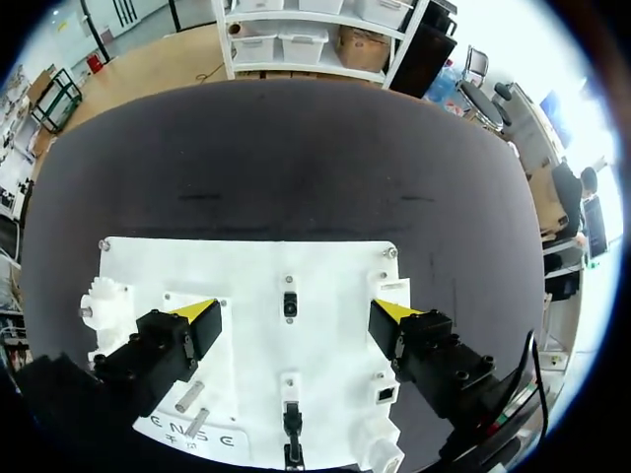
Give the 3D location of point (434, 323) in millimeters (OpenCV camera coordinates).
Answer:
(52, 38, 66)

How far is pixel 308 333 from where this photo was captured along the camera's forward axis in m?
0.146

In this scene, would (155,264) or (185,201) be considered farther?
(185,201)

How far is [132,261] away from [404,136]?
326mm

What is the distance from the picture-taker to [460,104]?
916mm

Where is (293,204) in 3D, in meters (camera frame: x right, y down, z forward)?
(-0.009, -0.022, 0.179)

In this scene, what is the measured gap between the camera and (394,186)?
0.641 ft

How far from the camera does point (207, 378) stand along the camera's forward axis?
122 mm

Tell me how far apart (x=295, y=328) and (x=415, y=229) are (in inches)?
5.70

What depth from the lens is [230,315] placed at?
0.462 feet

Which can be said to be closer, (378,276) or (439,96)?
(378,276)

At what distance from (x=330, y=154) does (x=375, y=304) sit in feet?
0.493

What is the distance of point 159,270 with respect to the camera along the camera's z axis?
14.5 centimetres

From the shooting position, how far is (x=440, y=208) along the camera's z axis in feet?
0.644

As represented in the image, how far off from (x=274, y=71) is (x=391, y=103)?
1270 mm

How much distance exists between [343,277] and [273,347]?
7.8cm

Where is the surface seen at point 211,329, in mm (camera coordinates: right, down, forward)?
(-44, 47, 84)

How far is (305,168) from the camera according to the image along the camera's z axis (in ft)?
0.623

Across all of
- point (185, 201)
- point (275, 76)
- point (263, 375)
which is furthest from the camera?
point (275, 76)

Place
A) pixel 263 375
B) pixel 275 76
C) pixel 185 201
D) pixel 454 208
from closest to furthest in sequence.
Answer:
pixel 263 375
pixel 185 201
pixel 454 208
pixel 275 76

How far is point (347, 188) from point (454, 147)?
0.199m

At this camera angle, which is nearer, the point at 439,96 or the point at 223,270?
the point at 223,270

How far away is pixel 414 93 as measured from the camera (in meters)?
1.152
